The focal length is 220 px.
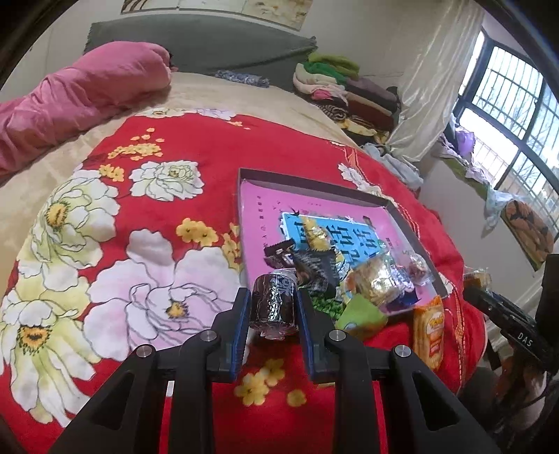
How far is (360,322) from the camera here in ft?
0.536

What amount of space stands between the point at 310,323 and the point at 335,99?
1.785 meters

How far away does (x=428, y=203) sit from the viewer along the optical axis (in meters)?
1.515

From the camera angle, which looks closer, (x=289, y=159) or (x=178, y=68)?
(x=289, y=159)

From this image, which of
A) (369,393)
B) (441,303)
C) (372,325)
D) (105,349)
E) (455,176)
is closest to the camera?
(369,393)

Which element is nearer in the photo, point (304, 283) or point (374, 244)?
point (304, 283)

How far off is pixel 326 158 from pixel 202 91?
2.286ft

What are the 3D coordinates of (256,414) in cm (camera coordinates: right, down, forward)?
(-1.4, 13.2, 12.3)

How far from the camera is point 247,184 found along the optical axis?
1.000 feet

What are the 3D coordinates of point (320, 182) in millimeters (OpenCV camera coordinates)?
(74, -93, 339)

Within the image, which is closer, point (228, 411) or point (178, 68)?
point (228, 411)

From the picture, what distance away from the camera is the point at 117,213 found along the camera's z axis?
0.186 meters

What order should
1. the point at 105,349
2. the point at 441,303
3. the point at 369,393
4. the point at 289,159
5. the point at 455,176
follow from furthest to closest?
the point at 455,176, the point at 289,159, the point at 441,303, the point at 105,349, the point at 369,393

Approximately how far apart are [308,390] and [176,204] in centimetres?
22.8

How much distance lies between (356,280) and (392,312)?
0.186 feet

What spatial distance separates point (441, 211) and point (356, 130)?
0.985 m

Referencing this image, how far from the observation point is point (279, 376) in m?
0.150

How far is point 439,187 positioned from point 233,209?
6.179 ft

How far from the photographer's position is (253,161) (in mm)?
381

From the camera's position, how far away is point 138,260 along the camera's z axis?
0.188 m

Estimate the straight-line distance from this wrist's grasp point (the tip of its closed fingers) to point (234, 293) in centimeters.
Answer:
8.0

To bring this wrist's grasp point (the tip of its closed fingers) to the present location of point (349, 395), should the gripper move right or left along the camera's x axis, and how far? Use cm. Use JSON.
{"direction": "right", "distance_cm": 2.2}

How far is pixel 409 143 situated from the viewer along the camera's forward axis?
4.584 feet

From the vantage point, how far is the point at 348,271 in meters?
0.219

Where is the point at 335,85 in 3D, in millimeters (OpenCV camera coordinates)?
(485, -1245, 1369)

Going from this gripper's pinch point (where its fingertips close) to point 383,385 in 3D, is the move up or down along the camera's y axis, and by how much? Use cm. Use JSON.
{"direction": "down", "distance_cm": 2.2}

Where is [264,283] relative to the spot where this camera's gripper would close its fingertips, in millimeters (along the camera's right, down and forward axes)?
(-6, -11, -15)
